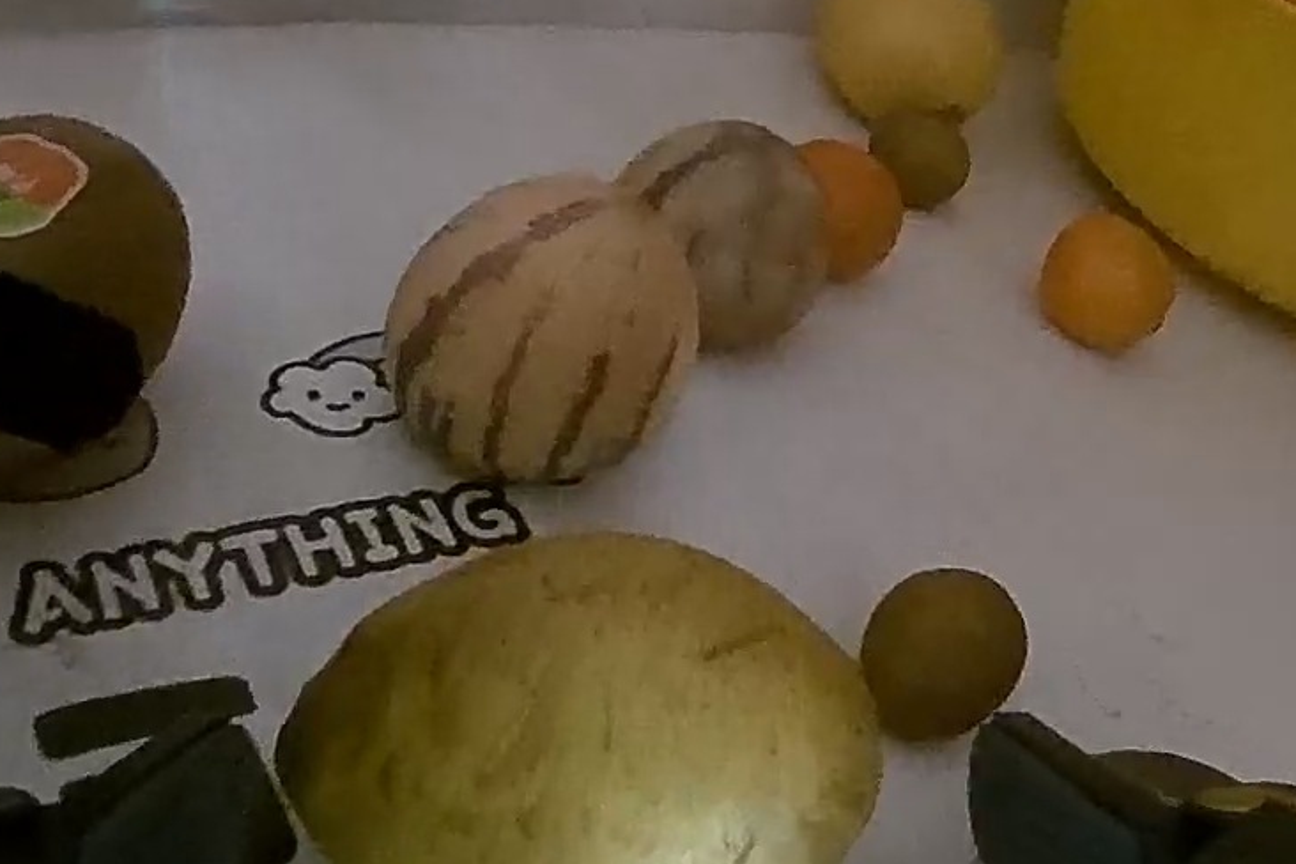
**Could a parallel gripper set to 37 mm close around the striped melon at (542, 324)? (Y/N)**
N.

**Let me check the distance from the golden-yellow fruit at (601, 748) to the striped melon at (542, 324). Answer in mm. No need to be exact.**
Roughly 85 mm.

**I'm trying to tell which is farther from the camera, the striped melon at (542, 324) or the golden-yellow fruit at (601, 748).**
The striped melon.

